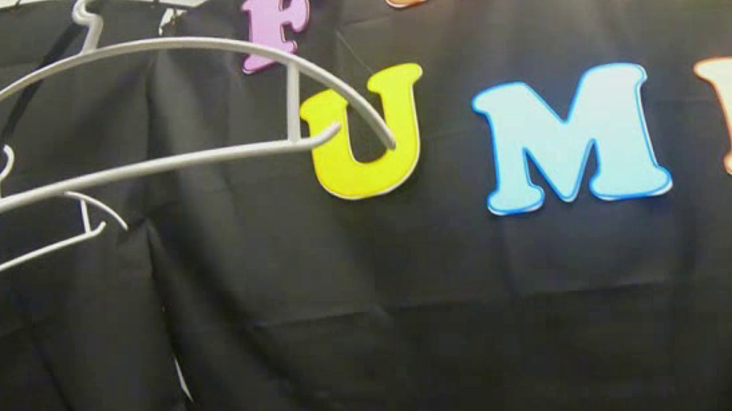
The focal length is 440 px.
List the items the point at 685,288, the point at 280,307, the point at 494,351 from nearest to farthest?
the point at 685,288 → the point at 494,351 → the point at 280,307

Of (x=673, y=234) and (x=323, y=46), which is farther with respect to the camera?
(x=323, y=46)

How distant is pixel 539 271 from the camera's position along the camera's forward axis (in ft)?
2.36

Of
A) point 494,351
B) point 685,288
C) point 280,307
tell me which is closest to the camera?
point 685,288

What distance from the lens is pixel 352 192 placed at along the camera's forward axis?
92.4 cm

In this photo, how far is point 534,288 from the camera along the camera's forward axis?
0.72 m

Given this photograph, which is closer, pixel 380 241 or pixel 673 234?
pixel 673 234

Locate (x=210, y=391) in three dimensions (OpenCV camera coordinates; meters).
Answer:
(-0.466, 0.536, 1.041)

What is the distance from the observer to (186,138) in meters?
1.19

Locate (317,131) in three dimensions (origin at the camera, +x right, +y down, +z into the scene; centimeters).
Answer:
(-11.8, -19.7, 99.0)

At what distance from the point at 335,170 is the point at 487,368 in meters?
0.57

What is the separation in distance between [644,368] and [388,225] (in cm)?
59.6

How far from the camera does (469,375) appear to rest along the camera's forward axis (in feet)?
2.48

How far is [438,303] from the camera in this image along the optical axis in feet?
2.64

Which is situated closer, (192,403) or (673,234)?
(673,234)

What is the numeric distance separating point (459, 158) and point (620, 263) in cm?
37.6

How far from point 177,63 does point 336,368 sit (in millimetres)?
1178

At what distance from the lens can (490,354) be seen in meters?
0.74

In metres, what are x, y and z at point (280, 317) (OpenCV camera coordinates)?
(-0.210, 0.285, 0.968)

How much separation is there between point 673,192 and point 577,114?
23.9 centimetres

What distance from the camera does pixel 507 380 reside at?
720 millimetres

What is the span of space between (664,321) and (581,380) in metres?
0.21

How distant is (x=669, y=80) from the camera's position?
631 mm
